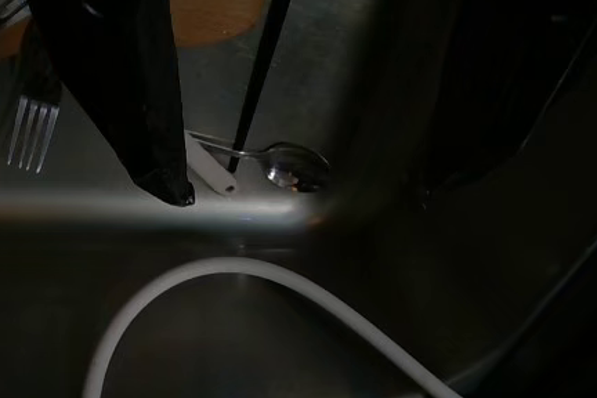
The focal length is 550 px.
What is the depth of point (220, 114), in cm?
40.1
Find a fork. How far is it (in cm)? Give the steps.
Pixel: (29, 125)
Opposite edges: (16, 95), (60, 101)
Size in pixels = sqrt((60 - 16)**2 + (101 - 95)**2) = 44 px
Physical size ~ 2.7 cm
Depth = focal length * physical size / size in pixels = 550 * 2.7 / 44 = 33.8 cm
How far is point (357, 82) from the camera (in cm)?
40.6
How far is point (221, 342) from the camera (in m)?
0.376
